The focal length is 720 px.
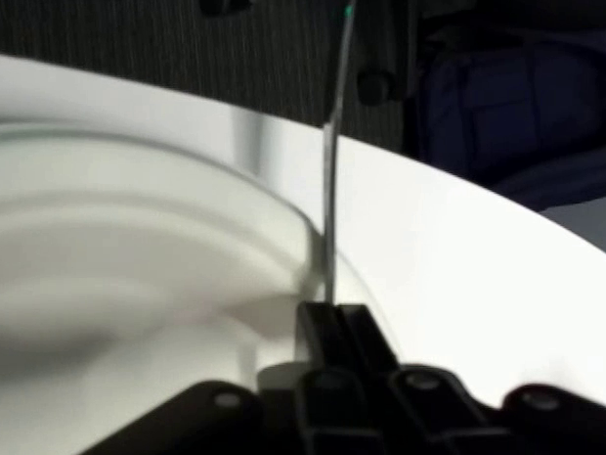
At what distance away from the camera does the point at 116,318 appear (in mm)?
167

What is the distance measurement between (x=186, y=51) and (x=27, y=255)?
0.89 m

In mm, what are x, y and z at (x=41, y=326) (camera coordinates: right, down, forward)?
(-59, 22, 154)

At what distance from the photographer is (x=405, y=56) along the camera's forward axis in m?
1.24

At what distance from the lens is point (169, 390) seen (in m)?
0.18

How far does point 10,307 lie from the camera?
14.8 centimetres

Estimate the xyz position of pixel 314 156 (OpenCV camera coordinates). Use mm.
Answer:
(3, -21, 213)

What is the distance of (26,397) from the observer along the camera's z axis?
0.15m

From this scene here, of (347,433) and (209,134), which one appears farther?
(209,134)

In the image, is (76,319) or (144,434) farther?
(76,319)

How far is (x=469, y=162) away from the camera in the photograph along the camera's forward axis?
133.2 centimetres

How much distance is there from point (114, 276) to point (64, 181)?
26mm

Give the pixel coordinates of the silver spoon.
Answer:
(329, 204)

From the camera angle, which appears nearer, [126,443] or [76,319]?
[126,443]

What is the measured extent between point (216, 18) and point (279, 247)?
0.90 meters

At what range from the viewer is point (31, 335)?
0.15 meters

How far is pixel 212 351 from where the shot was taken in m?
0.19

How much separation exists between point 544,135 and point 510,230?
1101mm
